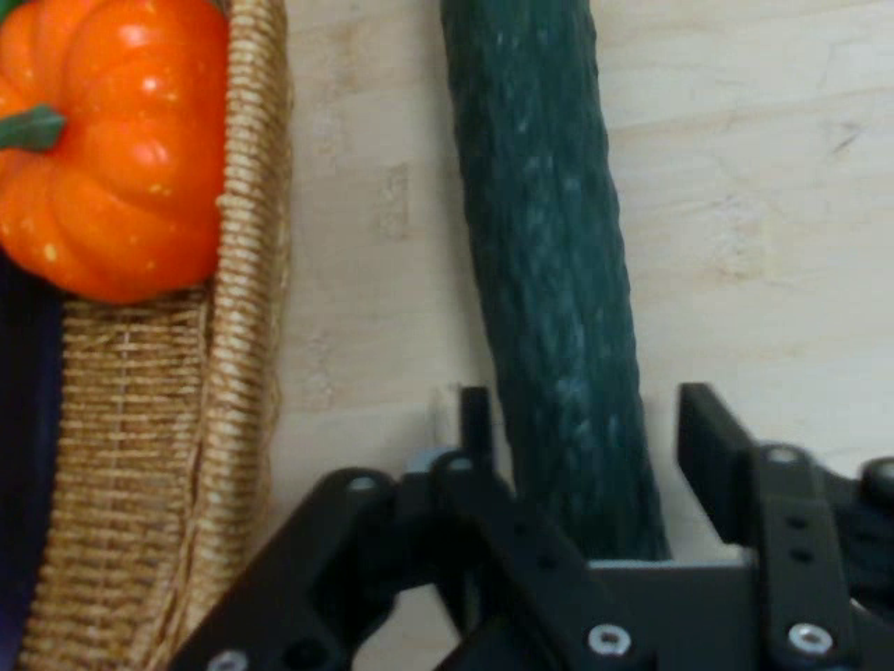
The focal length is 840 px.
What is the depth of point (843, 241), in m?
0.23
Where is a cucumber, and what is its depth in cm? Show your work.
Position in the image: (545, 278)
Edge pixels: (480, 290), (626, 269)
Apparent span = √((626 - 480)² + (290 - 269)²) = 148 px
Physical span ≈ 3.5 cm
Depth = focal length × physical span / apparent span = 840 × 3.5 / 148 = 19.9 cm
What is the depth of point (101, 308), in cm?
26.1
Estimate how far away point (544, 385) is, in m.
0.19
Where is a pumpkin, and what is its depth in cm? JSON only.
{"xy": [120, 155], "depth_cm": 19.8}
